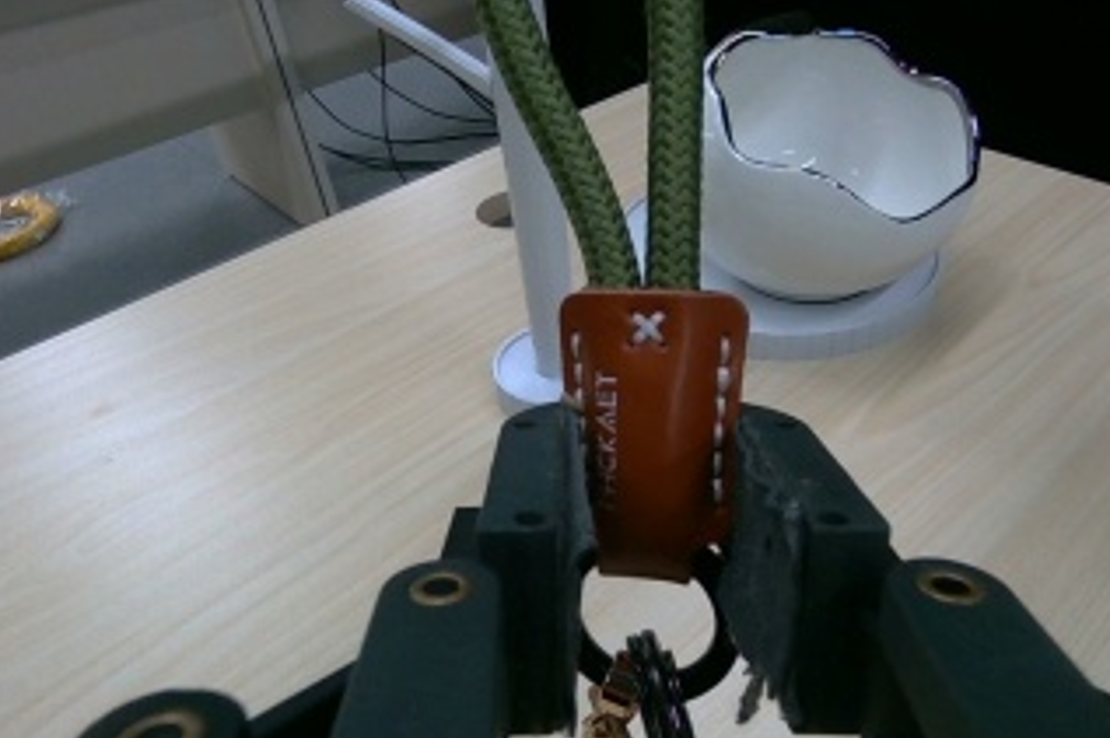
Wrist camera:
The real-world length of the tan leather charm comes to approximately 0.035 meters.
